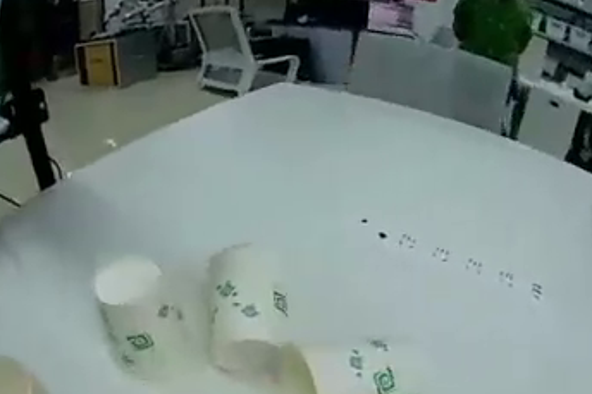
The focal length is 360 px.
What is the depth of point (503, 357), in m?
0.280
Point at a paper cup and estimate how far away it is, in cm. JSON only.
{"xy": [248, 307], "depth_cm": 25.4}
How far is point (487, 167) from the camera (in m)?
0.602
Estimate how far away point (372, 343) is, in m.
0.230
